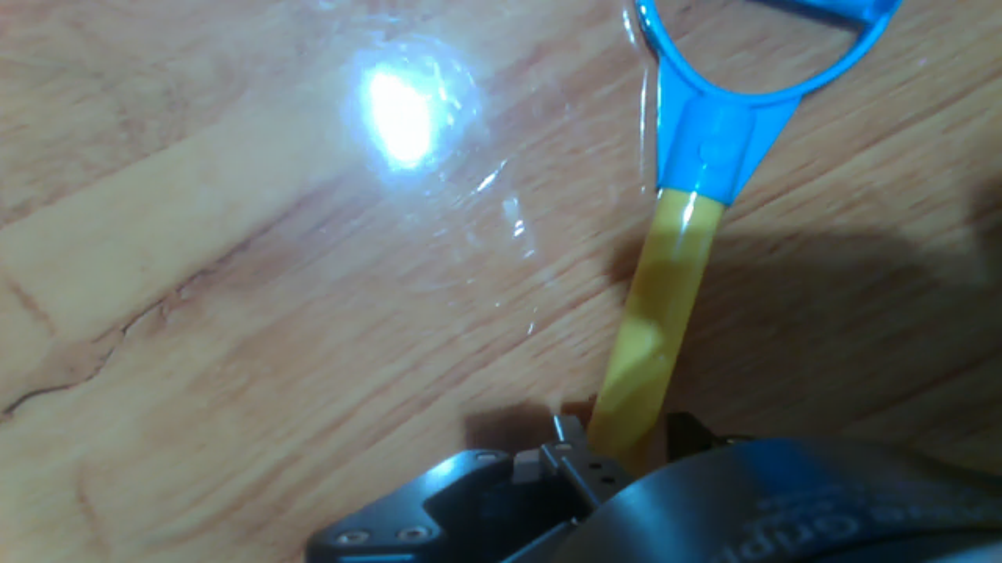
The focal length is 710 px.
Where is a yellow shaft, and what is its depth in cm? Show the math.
Position in the image: (686, 216)
Opposite edges: (622, 321), (681, 338)
Span in the image = sqrt((681 - 622)^2 + (338 - 321)^2) = 61 px
Actual span: about 1.8 cm
Depth = focal length * actual span / span in the image = 710 * 1.8 / 61 = 21.0 cm
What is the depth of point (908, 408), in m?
0.232
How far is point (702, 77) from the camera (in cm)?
20.2
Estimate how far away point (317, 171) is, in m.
0.225
